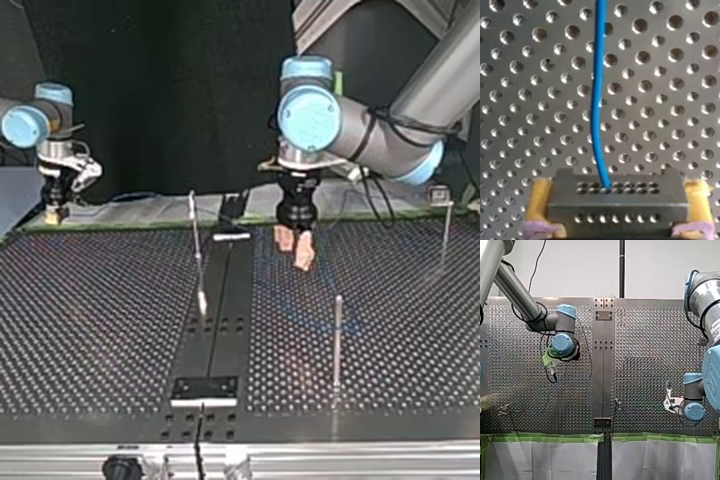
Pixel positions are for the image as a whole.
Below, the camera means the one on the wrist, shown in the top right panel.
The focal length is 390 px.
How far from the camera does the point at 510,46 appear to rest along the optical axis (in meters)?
0.247

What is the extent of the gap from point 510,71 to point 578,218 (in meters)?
0.164

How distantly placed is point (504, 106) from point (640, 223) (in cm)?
18.3

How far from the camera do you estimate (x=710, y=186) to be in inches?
11.70

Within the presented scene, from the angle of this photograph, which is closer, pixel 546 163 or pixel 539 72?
pixel 539 72

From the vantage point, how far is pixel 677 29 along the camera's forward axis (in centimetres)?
23.0

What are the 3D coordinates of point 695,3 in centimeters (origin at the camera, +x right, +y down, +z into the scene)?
(5.3, -6.5, 22.2)

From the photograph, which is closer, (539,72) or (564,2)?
(564,2)

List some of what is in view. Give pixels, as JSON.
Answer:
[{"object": "thin blue cable", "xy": [598, 67]}]

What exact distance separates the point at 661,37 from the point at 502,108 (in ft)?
0.385

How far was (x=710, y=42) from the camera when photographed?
232 mm

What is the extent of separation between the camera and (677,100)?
10.11 inches

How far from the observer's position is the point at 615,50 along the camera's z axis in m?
0.241

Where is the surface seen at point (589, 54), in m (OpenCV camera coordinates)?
(-0.006, -0.040, 0.244)

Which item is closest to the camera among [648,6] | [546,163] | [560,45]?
[648,6]

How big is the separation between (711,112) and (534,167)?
5.43 inches

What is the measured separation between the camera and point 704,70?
0.242 metres

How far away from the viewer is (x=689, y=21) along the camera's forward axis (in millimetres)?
226
